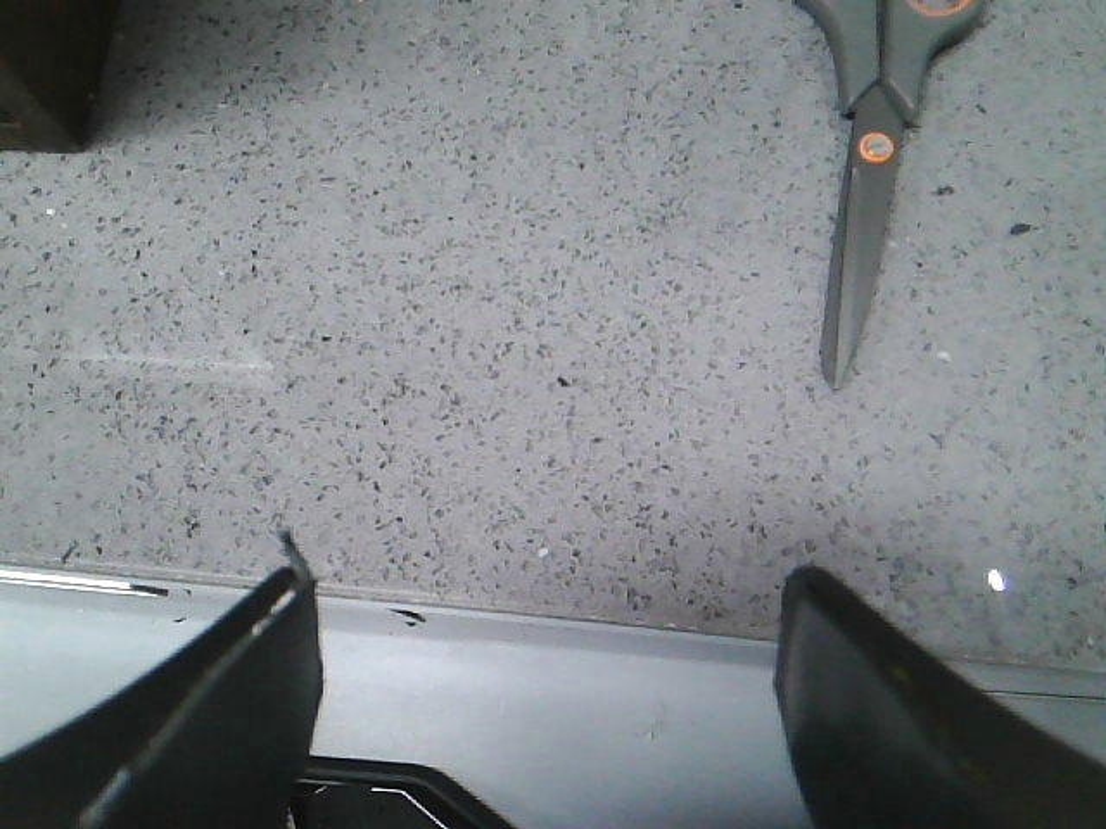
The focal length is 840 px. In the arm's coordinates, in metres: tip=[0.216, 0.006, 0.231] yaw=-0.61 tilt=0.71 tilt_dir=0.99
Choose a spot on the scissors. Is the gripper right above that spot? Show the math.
Scissors: pixel (885, 42)
Spot straight below the gripper: (575, 664)
Offset right in the image ≈ 0.111 m
Offset up in the image ≈ 0.196 m
Image right, in the arm's axes = (cos(yaw), sin(yaw)) = (cos(-0.61), sin(-0.61)) = (0.820, -0.573)
Image up, in the arm's axes = (-sin(yaw), cos(yaw)) = (0.573, 0.820)
Move = offset right × image right + offset up × image up = 0.111 × (0.820, -0.573) + 0.196 × (0.573, 0.820) = (0.203, 0.097) m
New position = tip + move = (0.216, 0.006) + (0.203, 0.097) = (0.419, 0.103) m
Distance to move = √(0.203² + 0.097²) = 0.225 m
Lined up (within 0.02 m)? 0.225 ≥ 0.02, so no
